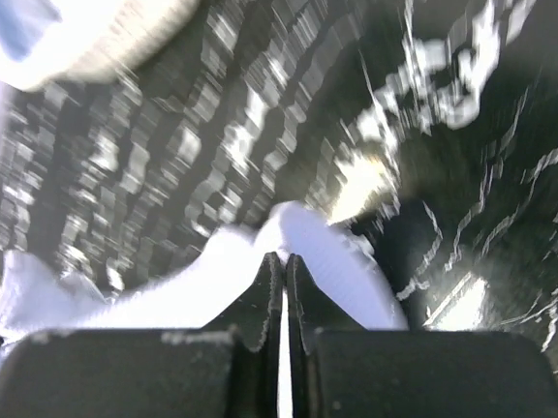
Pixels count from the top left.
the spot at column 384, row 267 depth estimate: 25.8 centimeters
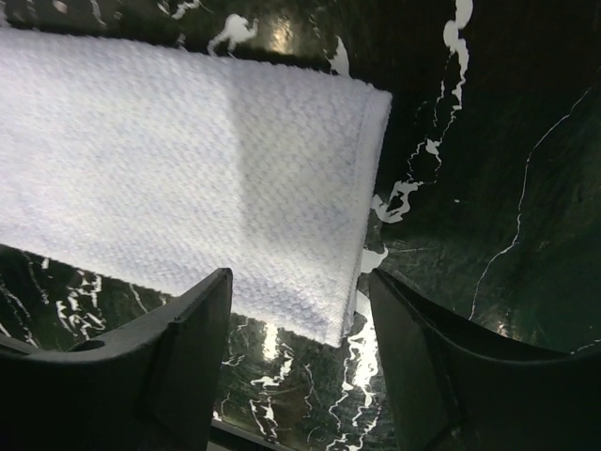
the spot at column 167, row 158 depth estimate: 16.4 centimeters
